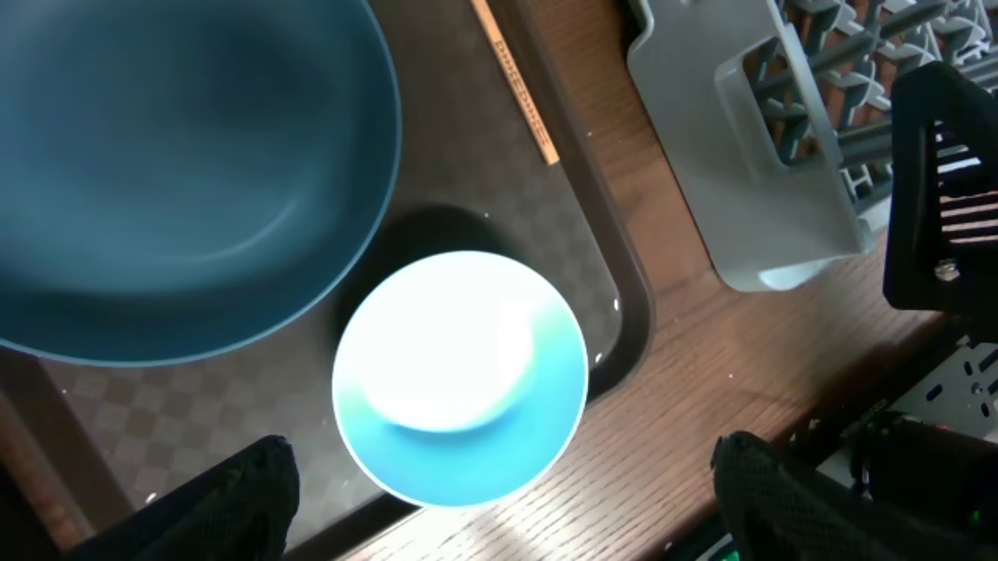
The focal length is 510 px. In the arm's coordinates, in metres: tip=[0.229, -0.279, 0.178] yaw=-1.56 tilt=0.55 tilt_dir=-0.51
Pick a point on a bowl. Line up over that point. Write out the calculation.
Bowl: pixel (460, 379)
Spot straight below the gripper: (401, 348)
Gap right in the picture ≈ 0.032 m
Gap up in the picture ≈ -0.018 m
Picture right, in the arm's axes = (cos(yaw), sin(yaw)) = (cos(-1.56), sin(-1.56)) = (0.011, -1.000)
Picture up, in the arm's axes = (-sin(yaw), cos(yaw)) = (1.000, 0.011)
Move = gap right * picture right + gap up * picture up = 0.032 * (0.011, -1.000) + (-0.018) * (1.000, 0.011) = (-0.018, -0.032) m
Target = tip + move = (0.229, -0.279) + (-0.018, -0.032) = (0.211, -0.311) m
Length of the move = sqrt((-0.018)^2 + (-0.032)^2) = 0.037 m
Already lined up (within 0.02 m)? 0.037 >= 0.02, so no
